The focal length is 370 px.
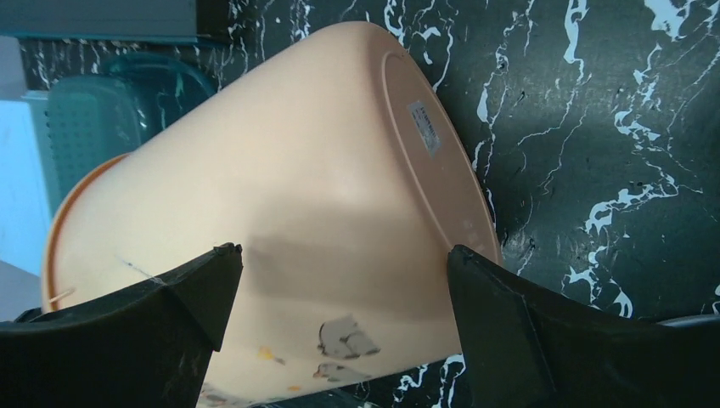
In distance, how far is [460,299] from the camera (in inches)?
5.14

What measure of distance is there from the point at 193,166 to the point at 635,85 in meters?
0.29

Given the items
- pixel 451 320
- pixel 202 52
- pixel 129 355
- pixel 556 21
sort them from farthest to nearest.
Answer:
1. pixel 202 52
2. pixel 556 21
3. pixel 451 320
4. pixel 129 355

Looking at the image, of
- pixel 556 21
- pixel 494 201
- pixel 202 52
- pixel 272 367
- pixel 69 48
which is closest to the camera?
pixel 272 367

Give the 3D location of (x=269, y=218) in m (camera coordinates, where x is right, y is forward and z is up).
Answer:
(-0.040, 0.160, -0.004)

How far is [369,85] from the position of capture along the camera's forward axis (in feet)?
0.52

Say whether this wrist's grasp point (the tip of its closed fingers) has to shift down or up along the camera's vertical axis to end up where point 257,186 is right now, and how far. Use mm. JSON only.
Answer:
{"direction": "up", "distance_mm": 27}

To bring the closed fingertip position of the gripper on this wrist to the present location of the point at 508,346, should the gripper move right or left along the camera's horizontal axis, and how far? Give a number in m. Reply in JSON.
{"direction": "right", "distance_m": 0.044}

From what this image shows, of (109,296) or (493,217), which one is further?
(493,217)

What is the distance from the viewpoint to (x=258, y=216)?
162 millimetres

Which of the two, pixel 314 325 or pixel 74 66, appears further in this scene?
pixel 74 66

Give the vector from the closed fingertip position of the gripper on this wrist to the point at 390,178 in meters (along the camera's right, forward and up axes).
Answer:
(0.020, 0.000, 0.029)

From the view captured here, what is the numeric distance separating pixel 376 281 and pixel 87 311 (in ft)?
0.33

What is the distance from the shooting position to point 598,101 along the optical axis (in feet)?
0.88

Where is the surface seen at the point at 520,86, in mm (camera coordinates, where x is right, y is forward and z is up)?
(126, 290, 96)

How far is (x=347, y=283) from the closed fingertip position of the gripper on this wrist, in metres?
0.02

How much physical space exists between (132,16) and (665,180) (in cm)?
53.3

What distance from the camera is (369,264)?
15.3cm

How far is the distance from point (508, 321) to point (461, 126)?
0.25 metres

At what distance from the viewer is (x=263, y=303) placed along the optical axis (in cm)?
16.9

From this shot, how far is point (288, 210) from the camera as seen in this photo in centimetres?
15.7

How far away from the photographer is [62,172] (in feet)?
1.69

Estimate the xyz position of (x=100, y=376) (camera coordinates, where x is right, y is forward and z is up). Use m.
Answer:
(-0.049, 0.069, -0.032)

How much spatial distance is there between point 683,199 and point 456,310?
0.23 meters

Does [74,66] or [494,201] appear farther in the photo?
[74,66]

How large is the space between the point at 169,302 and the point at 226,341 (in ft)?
0.33

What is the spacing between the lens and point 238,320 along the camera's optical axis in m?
0.18
